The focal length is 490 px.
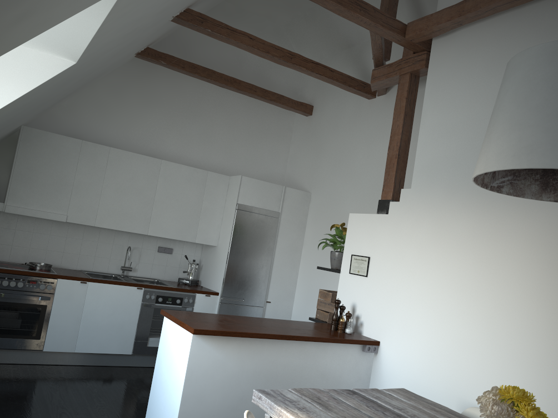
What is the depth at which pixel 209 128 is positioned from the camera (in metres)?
6.63

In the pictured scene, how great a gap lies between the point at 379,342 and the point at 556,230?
5.61 feet

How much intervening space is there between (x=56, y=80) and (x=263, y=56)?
2179 mm

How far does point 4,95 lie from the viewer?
3239 mm

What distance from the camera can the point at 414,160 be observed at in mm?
5085

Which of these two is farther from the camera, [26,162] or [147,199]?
[147,199]

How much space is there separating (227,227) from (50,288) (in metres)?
2.08

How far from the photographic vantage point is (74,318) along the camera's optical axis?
5.09m

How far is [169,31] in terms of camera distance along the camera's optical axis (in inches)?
227

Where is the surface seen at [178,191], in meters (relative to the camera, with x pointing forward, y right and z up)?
(5.94, -1.21, 0.21)

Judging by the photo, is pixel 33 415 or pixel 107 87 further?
pixel 107 87

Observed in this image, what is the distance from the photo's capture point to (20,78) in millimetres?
3288

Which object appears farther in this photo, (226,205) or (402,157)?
(226,205)

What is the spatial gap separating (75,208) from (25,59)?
2.33m

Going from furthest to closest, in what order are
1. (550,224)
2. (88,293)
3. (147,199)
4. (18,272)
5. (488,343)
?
(147,199), (88,293), (18,272), (488,343), (550,224)

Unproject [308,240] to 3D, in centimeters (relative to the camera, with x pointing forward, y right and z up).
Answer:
(645, 38, -41)

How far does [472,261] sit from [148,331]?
357cm

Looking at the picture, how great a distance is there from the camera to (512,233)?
10.8 feet

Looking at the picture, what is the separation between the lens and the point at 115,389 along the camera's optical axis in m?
4.61

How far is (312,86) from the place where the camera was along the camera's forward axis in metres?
7.08

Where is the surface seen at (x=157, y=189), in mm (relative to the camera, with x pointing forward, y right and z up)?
(5805, -1436, 229)

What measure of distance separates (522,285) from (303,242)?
11.8 feet

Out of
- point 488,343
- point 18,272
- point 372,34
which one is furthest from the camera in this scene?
point 18,272
